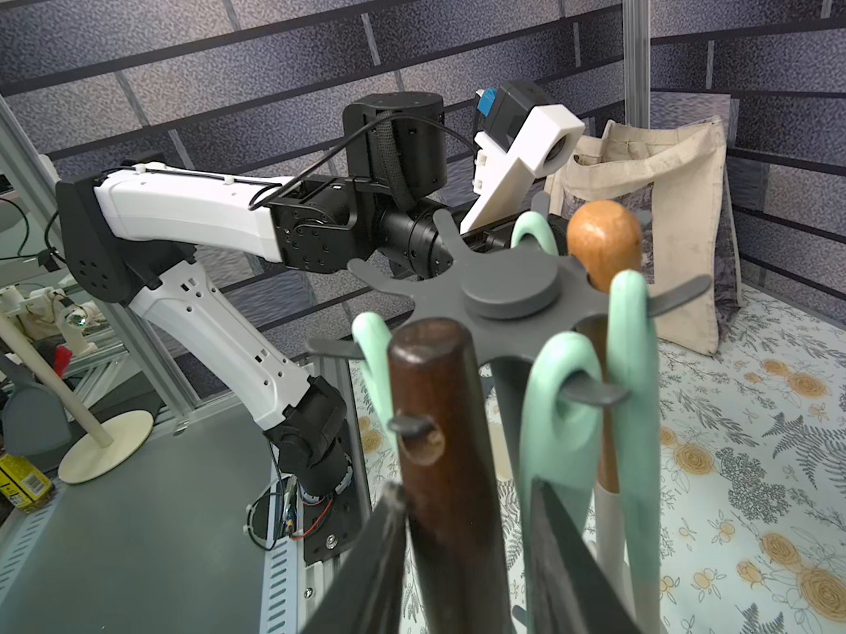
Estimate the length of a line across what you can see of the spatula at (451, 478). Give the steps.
Actual span ≈ 1.9 cm
Edge pixels: (403, 487), (493, 472)
Span in the image = √((493 - 403)² + (487 - 472)²) = 91 px
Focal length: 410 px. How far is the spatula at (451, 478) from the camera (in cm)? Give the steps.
Depth = focal length · actual span / span in the image = 410 · 1.9 / 91 = 8.6 cm
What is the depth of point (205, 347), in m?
0.442
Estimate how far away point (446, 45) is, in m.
0.704
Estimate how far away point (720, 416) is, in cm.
52.9
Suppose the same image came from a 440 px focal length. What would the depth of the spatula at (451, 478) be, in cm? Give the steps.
Depth = focal length · actual span / span in the image = 440 · 1.9 / 91 = 9.2 cm
